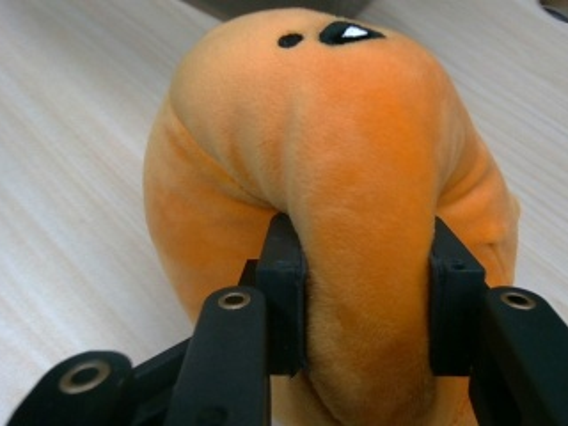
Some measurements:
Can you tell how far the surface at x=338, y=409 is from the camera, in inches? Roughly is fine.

3 in.

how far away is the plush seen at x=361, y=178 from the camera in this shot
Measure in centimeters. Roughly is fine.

7 cm.

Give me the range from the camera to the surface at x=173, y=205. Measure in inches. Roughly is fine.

4 in.

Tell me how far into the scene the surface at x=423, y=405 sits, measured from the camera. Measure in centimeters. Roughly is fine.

8 cm.

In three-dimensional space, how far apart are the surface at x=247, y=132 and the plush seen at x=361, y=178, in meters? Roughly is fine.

0.03 m.

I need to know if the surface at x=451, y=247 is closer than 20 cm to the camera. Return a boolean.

True

